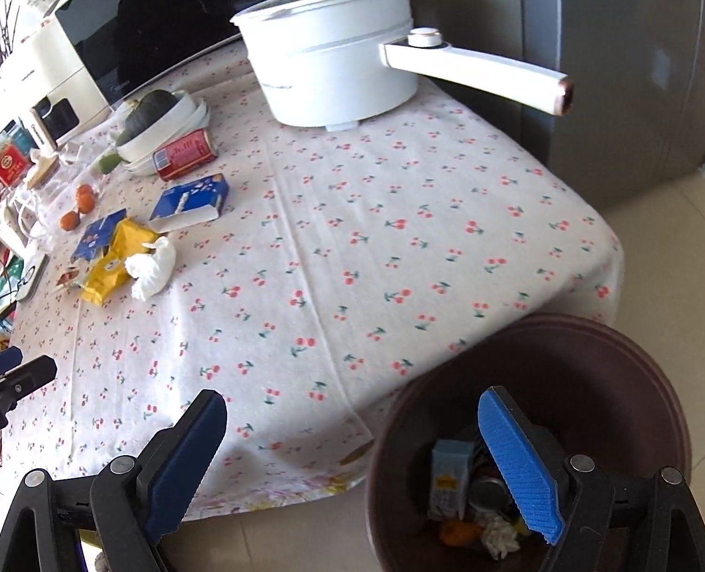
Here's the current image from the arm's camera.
From the viewpoint of this photo, the bin located at 565,365 is twenty-seven centimetres away.
The camera sees pixel 519,75 at a depth of twenty-four centimetres.
Seen from the camera, of pixel 317,367 and pixel 219,200 the further one is pixel 219,200.
In terms of distance to the camera, between pixel 524,125 and pixel 563,204 the larger belongs to pixel 524,125.
Between pixel 440,267 and pixel 108,208, the more distant from the lens is pixel 108,208.
In the real scene, the bin located at 565,365 and pixel 524,125 are separated by thirty-seven centimetres, point to point.
The distance from pixel 219,200 to pixel 317,367 is twenty-three centimetres.
